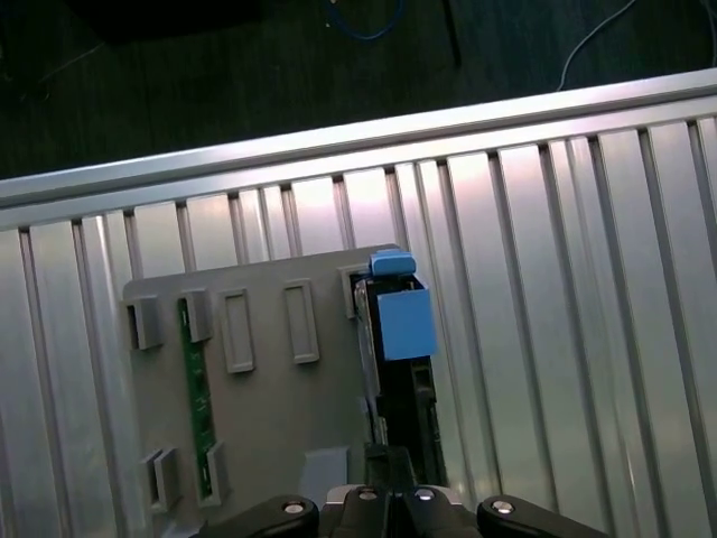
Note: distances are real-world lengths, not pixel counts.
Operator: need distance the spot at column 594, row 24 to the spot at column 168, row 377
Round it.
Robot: 141 centimetres.
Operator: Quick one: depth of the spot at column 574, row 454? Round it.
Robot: 33 centimetres.
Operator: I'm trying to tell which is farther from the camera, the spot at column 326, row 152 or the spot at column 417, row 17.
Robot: The spot at column 417, row 17.
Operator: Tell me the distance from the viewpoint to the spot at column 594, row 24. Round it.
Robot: 121 centimetres.
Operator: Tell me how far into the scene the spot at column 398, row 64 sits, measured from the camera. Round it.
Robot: 117 centimetres.
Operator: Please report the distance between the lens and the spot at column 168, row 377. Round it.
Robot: 32 centimetres.
